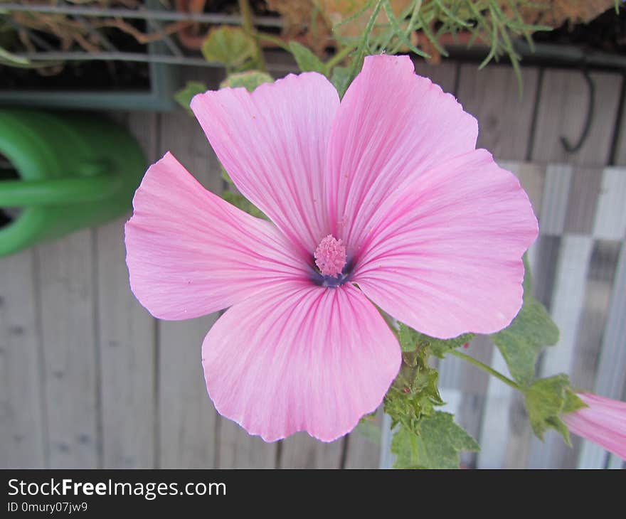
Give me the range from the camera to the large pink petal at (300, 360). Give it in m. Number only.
0.161
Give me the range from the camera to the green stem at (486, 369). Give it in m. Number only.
0.210
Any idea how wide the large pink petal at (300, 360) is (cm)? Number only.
4.1
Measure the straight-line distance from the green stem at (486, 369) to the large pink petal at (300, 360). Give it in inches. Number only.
2.8
